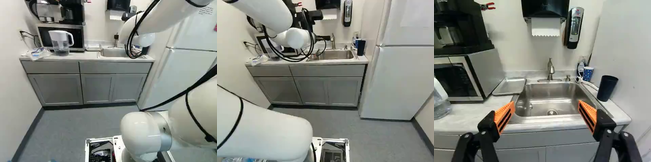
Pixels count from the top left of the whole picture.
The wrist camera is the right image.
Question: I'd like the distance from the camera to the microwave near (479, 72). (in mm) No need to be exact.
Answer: 514 mm.

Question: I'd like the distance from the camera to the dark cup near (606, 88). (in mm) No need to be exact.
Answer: 520 mm.

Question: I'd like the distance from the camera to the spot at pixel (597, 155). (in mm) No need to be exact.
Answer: 79 mm.

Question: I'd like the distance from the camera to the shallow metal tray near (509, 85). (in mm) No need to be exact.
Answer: 752 mm.

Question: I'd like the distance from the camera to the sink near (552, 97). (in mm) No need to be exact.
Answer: 877 mm.

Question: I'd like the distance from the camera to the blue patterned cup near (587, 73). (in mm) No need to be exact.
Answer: 770 mm.

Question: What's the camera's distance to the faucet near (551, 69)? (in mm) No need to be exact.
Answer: 614 mm.

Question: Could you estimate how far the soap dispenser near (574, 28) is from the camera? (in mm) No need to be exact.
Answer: 660 mm.

